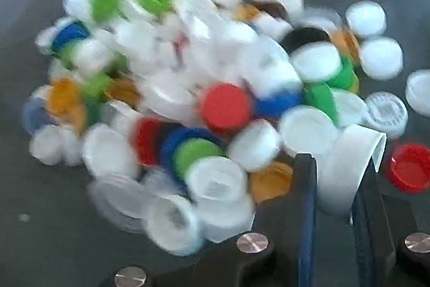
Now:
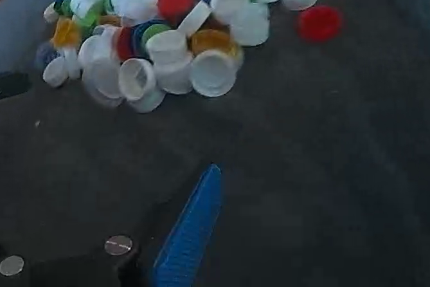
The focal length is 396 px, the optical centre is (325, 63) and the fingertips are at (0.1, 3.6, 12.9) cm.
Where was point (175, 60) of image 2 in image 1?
[230, 208]
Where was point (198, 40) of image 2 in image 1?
[259, 178]
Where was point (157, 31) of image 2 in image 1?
[202, 153]
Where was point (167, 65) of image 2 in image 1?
[218, 214]
